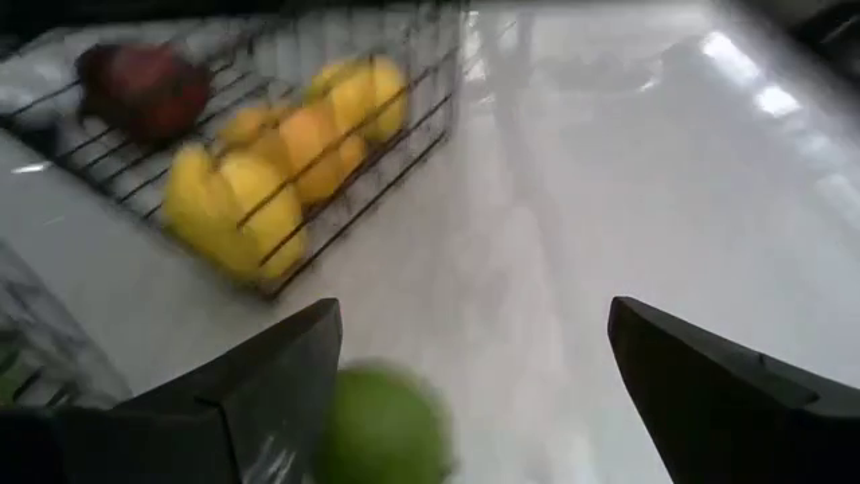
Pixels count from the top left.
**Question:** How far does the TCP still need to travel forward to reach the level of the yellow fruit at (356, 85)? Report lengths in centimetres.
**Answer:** 17 cm

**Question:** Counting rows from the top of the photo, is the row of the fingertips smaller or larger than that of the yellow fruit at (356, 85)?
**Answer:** larger

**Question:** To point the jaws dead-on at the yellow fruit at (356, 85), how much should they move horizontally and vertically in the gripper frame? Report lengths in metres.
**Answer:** 0.06 m left and 0.05 m up

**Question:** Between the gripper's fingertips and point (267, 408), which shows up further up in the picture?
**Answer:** the gripper's fingertips

